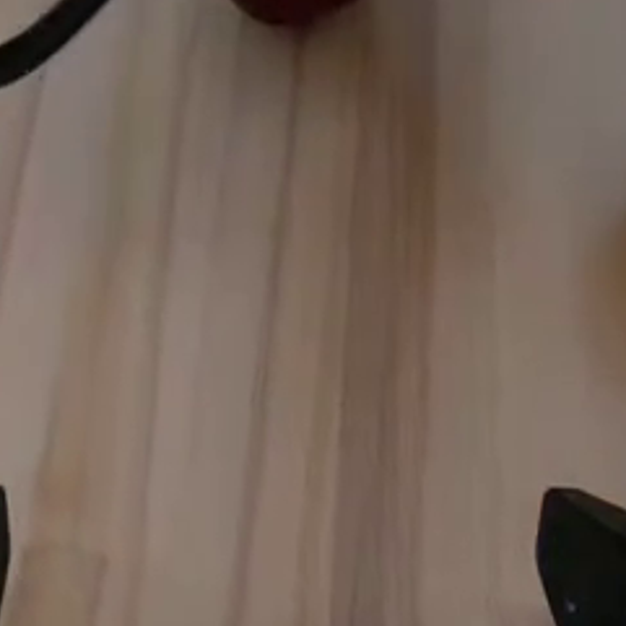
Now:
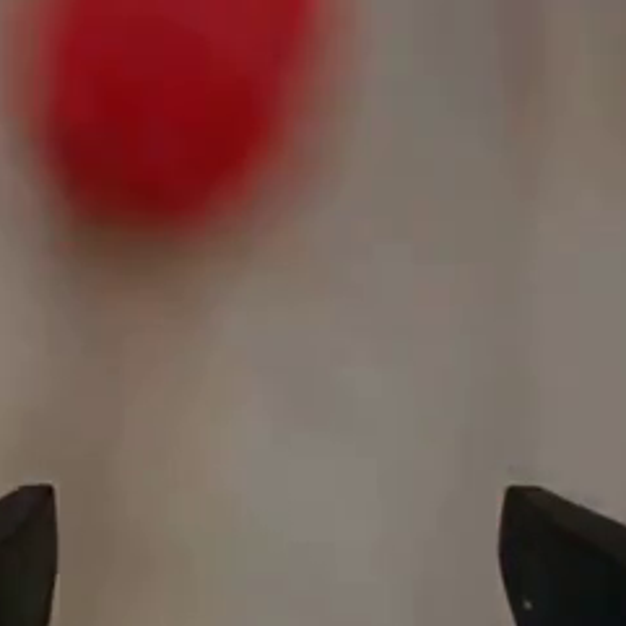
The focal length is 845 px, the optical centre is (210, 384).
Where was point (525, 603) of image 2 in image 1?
on the gripper
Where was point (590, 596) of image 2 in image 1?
on the gripper
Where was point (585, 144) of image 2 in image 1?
out of view
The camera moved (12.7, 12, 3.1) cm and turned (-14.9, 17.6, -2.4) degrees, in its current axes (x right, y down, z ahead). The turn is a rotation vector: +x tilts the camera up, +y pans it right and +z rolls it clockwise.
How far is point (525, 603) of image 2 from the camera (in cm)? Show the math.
Match in image 1: it moves with the camera, so can't triangulate
Depth ≈ 9.9 cm
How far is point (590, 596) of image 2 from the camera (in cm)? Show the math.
Match in image 1: it moves with the camera, so can't triangulate
Depth ≈ 8.5 cm
